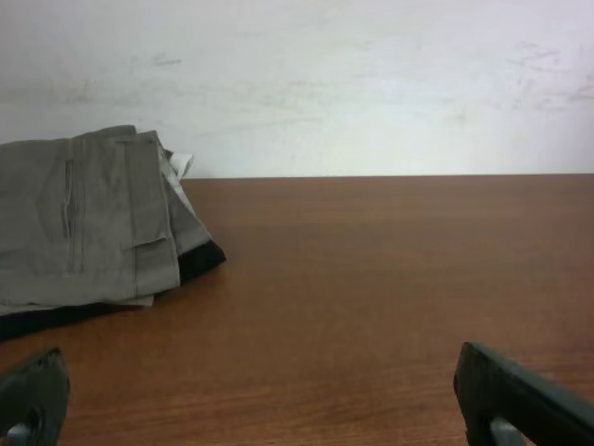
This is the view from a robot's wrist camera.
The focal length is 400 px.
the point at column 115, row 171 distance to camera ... 42.8 cm
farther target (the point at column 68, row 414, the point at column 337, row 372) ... the point at column 337, row 372
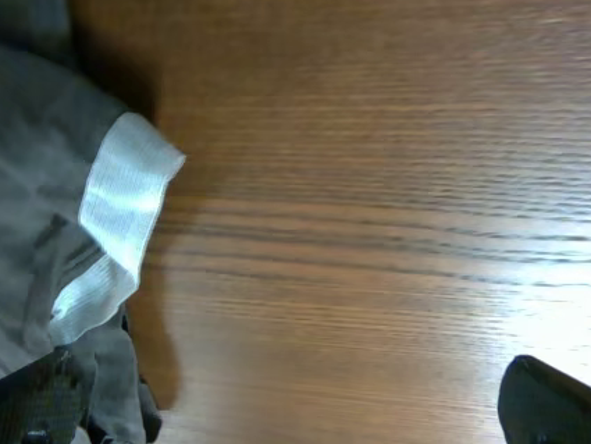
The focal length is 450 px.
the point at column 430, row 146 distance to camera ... 15.8 cm
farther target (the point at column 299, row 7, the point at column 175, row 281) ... the point at column 175, row 281
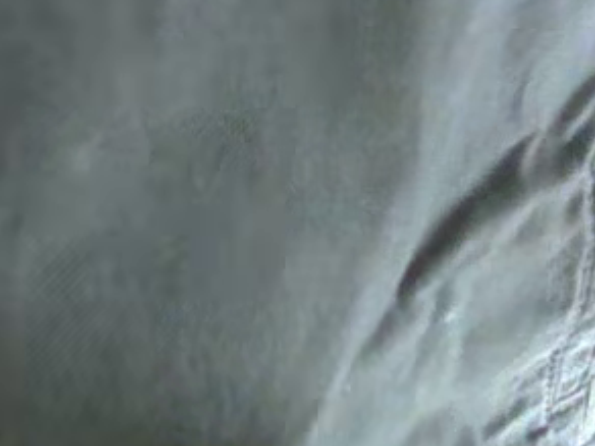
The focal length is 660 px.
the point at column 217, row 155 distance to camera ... 10.9 cm
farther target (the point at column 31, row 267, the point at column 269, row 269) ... the point at column 269, row 269
